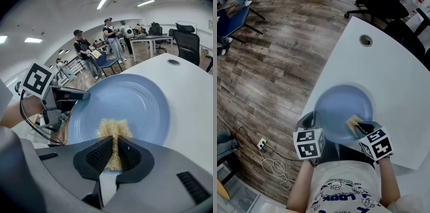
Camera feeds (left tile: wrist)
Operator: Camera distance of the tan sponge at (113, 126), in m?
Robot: About 0.12 m.
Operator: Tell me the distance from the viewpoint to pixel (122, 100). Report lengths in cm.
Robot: I'd say 17 cm.
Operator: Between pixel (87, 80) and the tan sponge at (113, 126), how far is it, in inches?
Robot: ~107 in
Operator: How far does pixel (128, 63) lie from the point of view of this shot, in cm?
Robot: Looks like 182 cm.
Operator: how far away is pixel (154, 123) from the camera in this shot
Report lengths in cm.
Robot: It's about 10 cm away.
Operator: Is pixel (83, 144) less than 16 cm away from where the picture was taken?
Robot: Yep
